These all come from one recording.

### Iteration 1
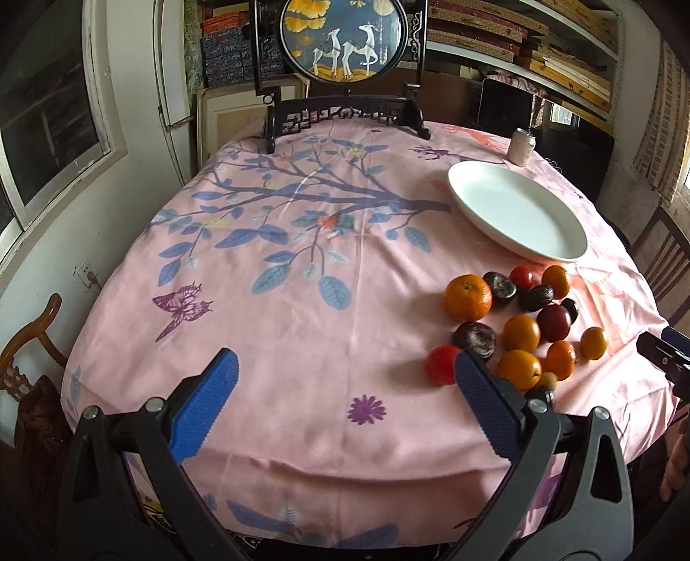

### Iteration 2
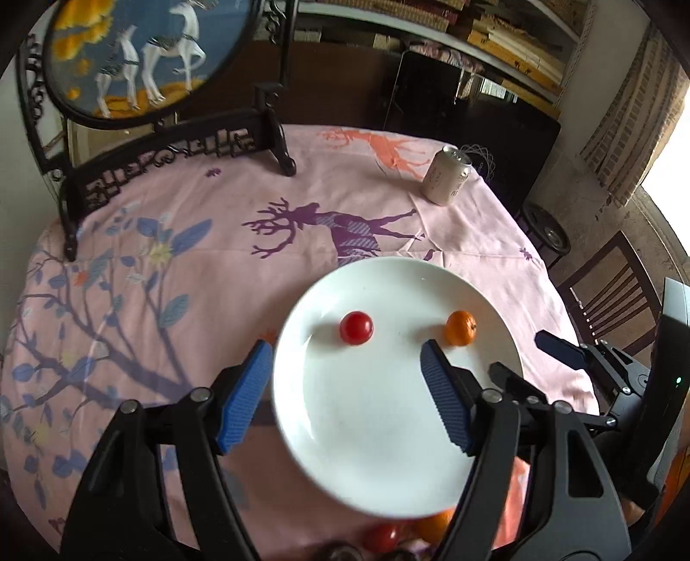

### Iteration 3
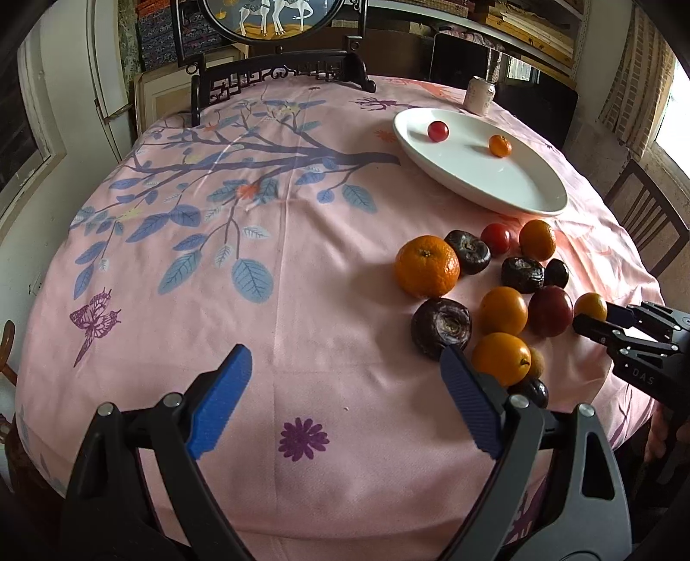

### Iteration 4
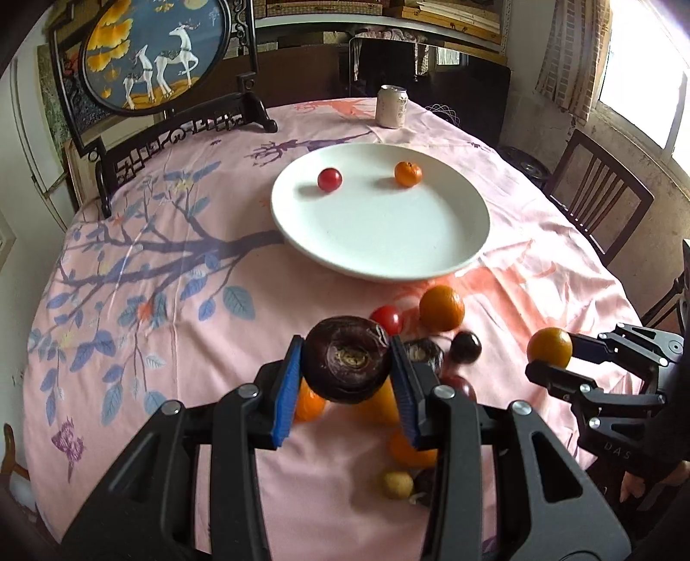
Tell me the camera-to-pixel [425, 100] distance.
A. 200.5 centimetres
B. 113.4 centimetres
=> A.
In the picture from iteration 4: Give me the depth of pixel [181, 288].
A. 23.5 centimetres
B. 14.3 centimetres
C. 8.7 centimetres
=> A.
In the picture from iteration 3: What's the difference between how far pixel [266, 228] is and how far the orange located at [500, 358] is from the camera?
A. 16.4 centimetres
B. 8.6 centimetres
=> B.
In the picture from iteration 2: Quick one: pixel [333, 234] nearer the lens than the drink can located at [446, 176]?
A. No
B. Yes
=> B.
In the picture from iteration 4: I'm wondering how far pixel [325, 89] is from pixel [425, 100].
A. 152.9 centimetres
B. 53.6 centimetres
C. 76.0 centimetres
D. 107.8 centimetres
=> A.
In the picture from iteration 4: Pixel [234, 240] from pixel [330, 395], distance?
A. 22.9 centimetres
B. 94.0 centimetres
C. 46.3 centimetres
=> A.
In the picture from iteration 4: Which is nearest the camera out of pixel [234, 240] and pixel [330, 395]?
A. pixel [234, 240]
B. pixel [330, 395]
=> B.
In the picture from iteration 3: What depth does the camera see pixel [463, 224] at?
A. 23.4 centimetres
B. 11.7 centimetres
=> A.
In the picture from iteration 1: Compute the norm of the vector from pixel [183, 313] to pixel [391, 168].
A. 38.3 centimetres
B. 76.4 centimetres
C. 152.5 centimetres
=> A.
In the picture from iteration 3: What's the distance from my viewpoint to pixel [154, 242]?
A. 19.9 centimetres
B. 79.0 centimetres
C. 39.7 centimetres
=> A.
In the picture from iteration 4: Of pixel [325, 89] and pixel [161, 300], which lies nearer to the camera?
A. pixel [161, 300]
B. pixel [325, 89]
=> A.
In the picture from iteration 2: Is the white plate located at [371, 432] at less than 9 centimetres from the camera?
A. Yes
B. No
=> B.
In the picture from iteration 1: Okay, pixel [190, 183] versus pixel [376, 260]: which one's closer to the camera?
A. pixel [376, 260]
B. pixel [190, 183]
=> A.
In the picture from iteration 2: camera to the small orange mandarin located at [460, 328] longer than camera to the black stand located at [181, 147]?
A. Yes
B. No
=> B.
